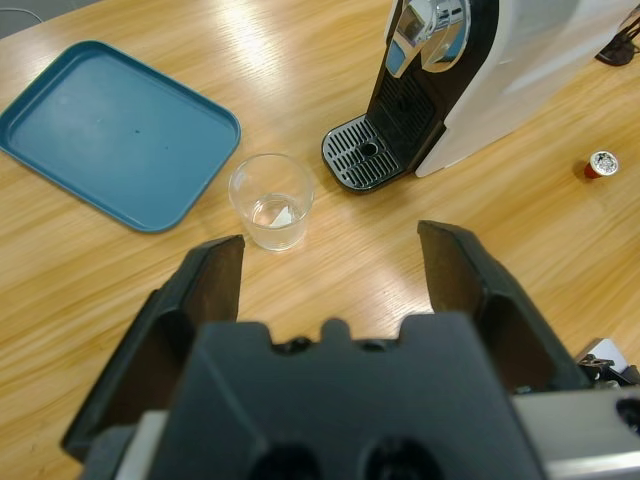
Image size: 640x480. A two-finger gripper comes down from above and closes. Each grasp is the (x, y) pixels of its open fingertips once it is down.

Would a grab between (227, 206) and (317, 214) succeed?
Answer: Yes

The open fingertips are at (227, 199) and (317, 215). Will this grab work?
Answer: Yes

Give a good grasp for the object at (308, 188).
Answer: [[227, 201], [320, 193]]

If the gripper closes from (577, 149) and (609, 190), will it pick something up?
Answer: Yes

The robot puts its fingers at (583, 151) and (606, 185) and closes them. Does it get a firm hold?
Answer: Yes

